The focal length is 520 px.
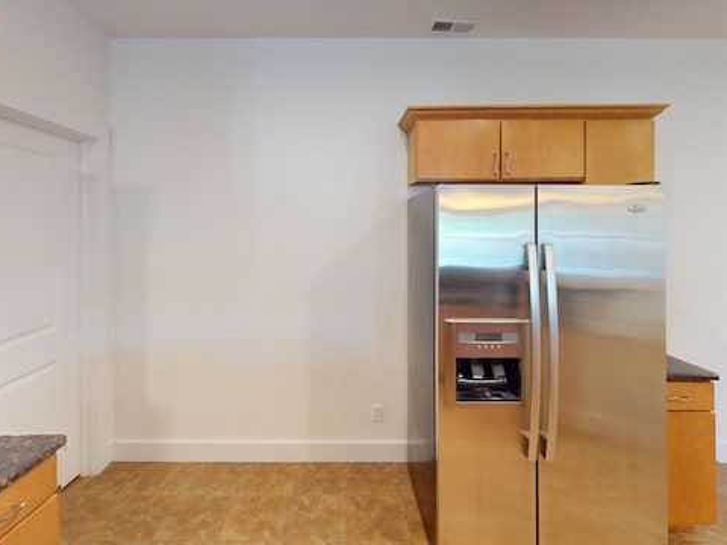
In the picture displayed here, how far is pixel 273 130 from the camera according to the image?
3301mm

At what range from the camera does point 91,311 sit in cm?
308

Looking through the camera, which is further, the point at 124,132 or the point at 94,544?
the point at 124,132

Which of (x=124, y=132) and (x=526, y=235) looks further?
(x=124, y=132)

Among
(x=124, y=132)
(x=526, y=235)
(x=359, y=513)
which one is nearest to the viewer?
(x=526, y=235)

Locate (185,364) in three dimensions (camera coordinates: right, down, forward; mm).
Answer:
(-1152, 592, 3321)

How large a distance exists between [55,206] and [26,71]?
0.72m

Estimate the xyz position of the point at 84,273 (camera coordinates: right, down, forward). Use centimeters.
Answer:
(-167, 0, 304)

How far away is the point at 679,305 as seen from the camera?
3410 mm

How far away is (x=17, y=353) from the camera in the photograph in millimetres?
2489

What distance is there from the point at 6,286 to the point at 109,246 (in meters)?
0.86

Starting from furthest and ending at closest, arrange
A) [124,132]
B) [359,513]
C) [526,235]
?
[124,132] → [359,513] → [526,235]

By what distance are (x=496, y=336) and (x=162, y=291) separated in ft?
6.95

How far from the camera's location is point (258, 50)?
3.28 meters

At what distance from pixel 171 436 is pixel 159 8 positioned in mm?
2562

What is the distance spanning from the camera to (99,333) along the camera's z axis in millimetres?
3130

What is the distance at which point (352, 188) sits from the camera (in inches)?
131

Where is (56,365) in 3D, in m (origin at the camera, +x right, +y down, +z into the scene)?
(-1.71, 0.52, 2.83)

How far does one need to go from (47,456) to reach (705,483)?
9.01 ft

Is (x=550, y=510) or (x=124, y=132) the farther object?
(x=124, y=132)

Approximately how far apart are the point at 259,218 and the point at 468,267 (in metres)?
1.54

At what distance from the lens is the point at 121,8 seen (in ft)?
9.20

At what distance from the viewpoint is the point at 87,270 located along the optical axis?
10.0ft
